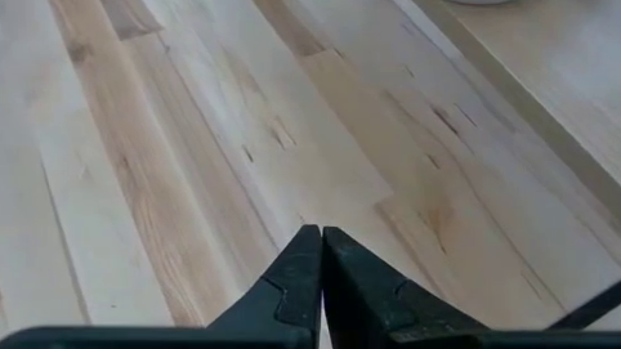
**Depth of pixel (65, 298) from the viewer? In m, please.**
Approximately 0.256 meters.

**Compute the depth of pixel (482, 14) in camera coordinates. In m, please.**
Approximately 0.201 meters.

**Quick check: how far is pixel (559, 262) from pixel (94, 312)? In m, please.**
Around 0.320 meters.

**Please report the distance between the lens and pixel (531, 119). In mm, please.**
Pixel (531, 119) sits about 183 millimeters away.

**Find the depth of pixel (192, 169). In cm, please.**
The depth is 31.4 centimeters.

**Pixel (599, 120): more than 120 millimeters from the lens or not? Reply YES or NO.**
YES

